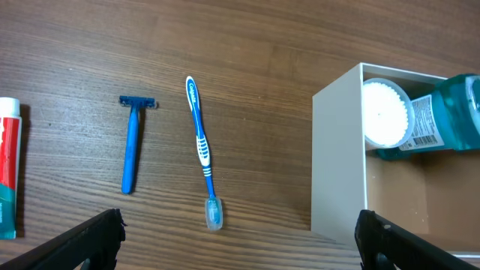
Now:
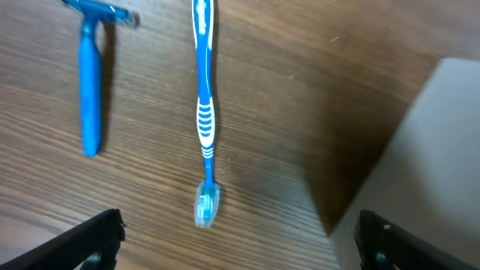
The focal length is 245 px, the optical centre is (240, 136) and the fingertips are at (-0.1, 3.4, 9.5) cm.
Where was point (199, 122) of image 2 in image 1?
[199, 150]
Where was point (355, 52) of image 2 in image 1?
[271, 101]
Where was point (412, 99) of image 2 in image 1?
[311, 118]
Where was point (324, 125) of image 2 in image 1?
[272, 142]
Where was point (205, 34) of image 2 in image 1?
[195, 102]
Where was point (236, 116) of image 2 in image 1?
[220, 147]
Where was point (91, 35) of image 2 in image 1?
[136, 112]
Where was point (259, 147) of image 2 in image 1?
[239, 164]
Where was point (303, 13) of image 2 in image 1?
[239, 89]
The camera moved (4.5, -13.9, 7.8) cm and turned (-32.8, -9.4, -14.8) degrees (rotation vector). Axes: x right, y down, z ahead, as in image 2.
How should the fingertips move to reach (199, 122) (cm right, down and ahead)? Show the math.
Match in image 1: (199, 150)
Lens distortion: small
Corrected for the turn = (199, 150) rotated by (32.8, 9.4, 14.8) degrees = (255, -8)
Shift in y = -8 - 122 = -130 px
Pixels from centre = -8 - 136 = -144 px
Depth = (focal length · move down - pixels from centre · move ahead) / shift = (245 · (-13.9) - (-144) · 7.8) / (-130) = (-3405.5 - (-1123.2)) / (-130) = -2282.3 / (-130) = 17.6 cm
Right of the camera = (x - centre x) · depth / focal length = (199 - 240) · 17.6 / 245 = -2.9 cm
Down from the camera = (y - centre y) · depth / focal length = (122 - 136) · 17.6 / 245 = -1.0 cm
From the fingertips = (right, down, depth) - fingertips = (-2.9, -1.0, 17.6) - (-0.1, 3.4, 9.5) = (-2.8, -4.4, 8.1) cm
Is that point where the fingertips would close? no
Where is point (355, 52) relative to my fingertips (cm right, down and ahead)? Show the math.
Match in image 1: (271, 101)
Lens distortion: small
Corrected for the turn = (271, 101) rotated by (32.8, 9.4, 14.8) degrees = (364, -60)
Shift in y = -60 - 52 = -112 px
Pixels from centre = -60 - 136 = -196 px
Depth = (focal length · move down - pixels from centre · move ahead) / shift = (245 · (-13.9) - (-196) · 7.8) / (-112) = (-3405.5 - (-1528.8)) / (-112) = -1876.7 / (-112) = 16.8 cm
Right of the camera = (x - centre x) · depth / focal length = (355 - 240) · 16.8 / 245 = 7.9 cm
Down from the camera = (y - centre y) · depth / focal length = (52 - 136) · 16.8 / 245 = -5.8 cm
From the fingertips = (right, down, depth) - fingertips = (7.9, -5.8, 16.8) - (-0.1, 3.4, 9.5) = (8.0, -9.2, 7.3) cm
Is that point where the fingertips would close? no
